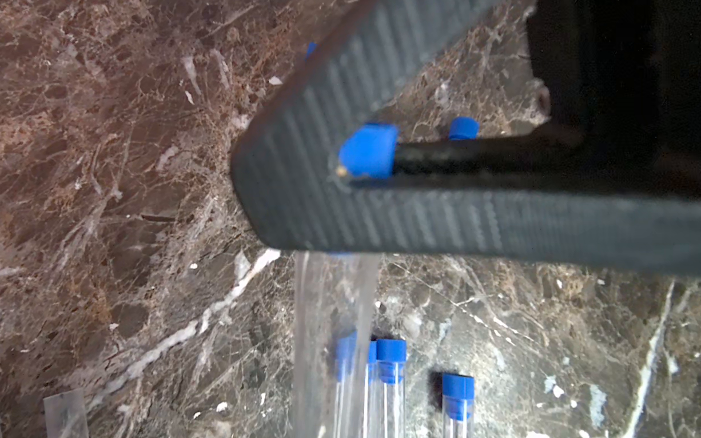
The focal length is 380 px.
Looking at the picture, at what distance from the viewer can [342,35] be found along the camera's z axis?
0.042 m

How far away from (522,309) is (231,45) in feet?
0.701

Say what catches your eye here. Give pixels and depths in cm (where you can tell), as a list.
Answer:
- table [12,151]: 17.9 cm
- loose stopper [463,127]
- clear test tube [326,358]

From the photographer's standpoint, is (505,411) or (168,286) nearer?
(168,286)

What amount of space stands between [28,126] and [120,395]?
0.442 feet

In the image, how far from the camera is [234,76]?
0.214 meters

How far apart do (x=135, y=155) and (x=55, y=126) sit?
42mm

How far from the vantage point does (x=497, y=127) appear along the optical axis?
245mm

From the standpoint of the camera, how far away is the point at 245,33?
0.222 metres

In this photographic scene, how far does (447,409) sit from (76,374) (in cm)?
17.9

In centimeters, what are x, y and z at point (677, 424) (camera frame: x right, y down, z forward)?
(18.2, 10.9, 22.6)

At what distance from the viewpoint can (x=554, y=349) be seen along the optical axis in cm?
22.0

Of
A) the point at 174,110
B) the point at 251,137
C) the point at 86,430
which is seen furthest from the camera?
the point at 174,110

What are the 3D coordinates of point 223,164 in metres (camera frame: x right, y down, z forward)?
(-0.069, -0.027, 0.202)

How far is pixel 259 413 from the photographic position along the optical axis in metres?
0.178

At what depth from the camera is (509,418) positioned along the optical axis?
0.674 feet

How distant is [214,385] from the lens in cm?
17.7

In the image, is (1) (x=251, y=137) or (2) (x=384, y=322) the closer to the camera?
(1) (x=251, y=137)
